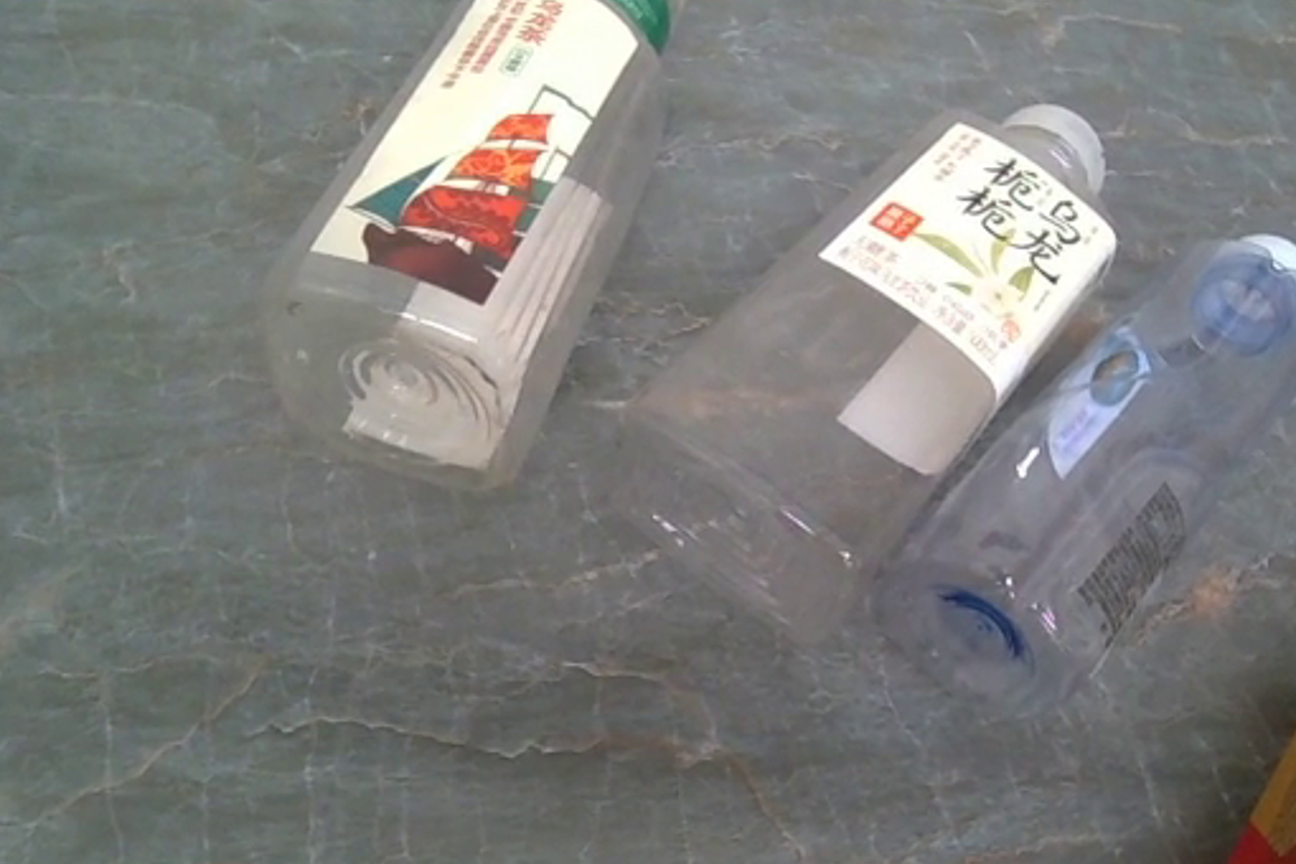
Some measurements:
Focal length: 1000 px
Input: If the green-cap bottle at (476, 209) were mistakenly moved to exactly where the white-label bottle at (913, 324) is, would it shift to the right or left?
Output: Right
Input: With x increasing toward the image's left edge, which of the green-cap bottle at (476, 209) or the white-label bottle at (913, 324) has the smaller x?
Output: The white-label bottle
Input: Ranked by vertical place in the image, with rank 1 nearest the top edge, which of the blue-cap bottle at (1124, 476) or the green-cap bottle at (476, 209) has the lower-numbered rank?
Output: The green-cap bottle
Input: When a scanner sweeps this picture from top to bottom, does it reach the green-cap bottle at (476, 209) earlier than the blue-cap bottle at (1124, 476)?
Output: Yes
